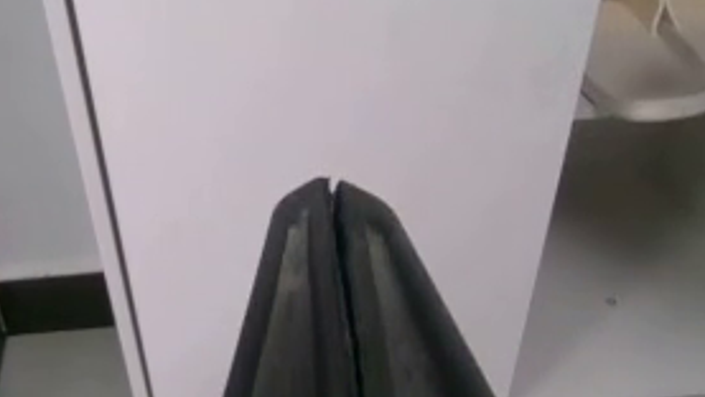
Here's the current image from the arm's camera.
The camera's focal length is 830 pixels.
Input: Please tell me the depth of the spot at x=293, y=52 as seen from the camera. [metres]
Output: 0.389 metres
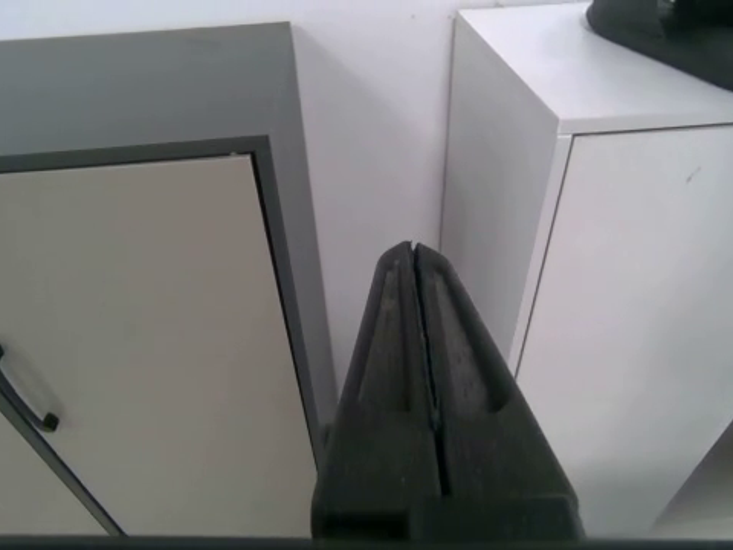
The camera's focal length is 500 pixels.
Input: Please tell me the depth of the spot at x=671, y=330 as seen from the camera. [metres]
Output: 0.430 metres
